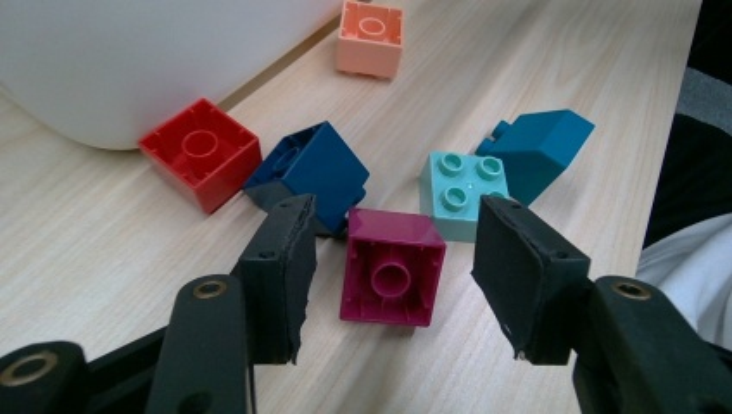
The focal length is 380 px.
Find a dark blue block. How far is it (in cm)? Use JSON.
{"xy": [537, 144], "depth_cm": 15.0}
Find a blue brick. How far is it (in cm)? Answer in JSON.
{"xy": [461, 176], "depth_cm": 15.2}
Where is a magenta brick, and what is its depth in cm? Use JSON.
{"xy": [394, 257], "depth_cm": 10.4}
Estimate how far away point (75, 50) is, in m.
0.108
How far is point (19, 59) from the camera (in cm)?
10.7
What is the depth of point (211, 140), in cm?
14.5
